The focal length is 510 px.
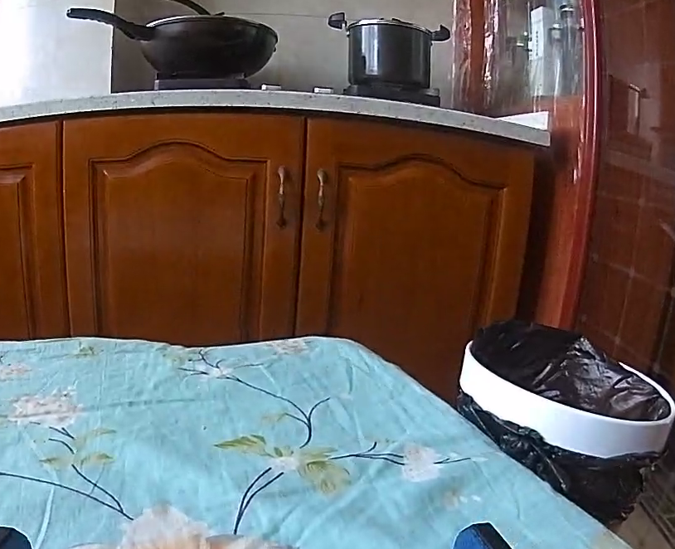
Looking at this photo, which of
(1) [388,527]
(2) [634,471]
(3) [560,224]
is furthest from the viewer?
(3) [560,224]

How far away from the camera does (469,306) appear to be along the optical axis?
1.013m

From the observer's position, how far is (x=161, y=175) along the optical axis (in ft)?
2.919

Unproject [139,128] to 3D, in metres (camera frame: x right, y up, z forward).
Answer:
(-0.344, 0.281, 0.865)

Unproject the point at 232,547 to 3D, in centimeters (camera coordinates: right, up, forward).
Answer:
(-4.7, -12.9, 21.5)

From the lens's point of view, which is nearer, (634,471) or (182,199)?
(634,471)

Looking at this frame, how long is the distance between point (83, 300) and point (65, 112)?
376 mm

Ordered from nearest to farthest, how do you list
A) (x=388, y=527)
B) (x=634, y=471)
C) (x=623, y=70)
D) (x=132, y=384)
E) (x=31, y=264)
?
1. (x=388, y=527)
2. (x=634, y=471)
3. (x=132, y=384)
4. (x=623, y=70)
5. (x=31, y=264)

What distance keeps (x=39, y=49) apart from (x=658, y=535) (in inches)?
68.40

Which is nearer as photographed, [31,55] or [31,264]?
[31,264]

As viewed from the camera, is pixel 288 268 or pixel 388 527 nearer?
pixel 388 527

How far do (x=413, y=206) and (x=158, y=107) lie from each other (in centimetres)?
49.5

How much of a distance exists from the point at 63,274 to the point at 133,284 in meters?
0.150

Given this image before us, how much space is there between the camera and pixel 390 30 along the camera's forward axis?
3.579ft

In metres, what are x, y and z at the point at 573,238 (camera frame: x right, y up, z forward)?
(0.445, 0.085, 0.895)

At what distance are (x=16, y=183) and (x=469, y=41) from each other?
1231 millimetres

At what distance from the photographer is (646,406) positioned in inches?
16.07

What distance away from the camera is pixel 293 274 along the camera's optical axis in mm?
957

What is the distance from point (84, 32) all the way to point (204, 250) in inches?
27.53

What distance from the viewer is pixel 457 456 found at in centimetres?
31.9

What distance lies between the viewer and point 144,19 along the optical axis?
1.277 meters

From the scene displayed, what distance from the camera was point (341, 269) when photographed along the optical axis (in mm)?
967

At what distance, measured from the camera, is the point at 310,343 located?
51.0 centimetres
